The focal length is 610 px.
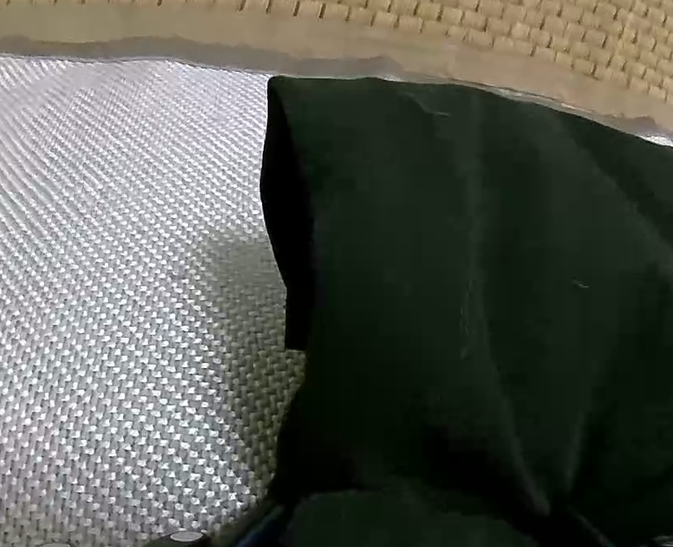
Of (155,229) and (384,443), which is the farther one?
(155,229)

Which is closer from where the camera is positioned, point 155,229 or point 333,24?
point 155,229

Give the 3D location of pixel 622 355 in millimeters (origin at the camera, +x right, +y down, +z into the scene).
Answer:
(70, 19, 139)

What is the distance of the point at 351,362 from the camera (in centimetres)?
13.4

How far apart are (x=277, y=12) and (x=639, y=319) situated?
0.280 meters

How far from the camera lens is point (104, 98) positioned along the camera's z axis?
0.884 ft

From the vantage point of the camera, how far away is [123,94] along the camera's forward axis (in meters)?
0.274

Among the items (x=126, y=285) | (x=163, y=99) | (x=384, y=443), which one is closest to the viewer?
(x=384, y=443)

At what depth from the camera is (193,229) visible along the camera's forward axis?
21.3 cm

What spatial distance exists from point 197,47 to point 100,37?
6.1cm

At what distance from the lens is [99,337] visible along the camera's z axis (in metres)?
0.170

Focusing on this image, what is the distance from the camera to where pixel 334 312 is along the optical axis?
137mm

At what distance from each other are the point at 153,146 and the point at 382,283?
14.9 centimetres

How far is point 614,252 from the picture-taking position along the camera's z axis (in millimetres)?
152

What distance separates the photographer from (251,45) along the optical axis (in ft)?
1.098

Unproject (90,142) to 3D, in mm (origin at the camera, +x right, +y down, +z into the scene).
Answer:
(-103, -57, 240)

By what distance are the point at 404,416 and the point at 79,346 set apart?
98 millimetres

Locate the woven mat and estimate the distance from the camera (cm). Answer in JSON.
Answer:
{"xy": [13, 283], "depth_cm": 17.8}
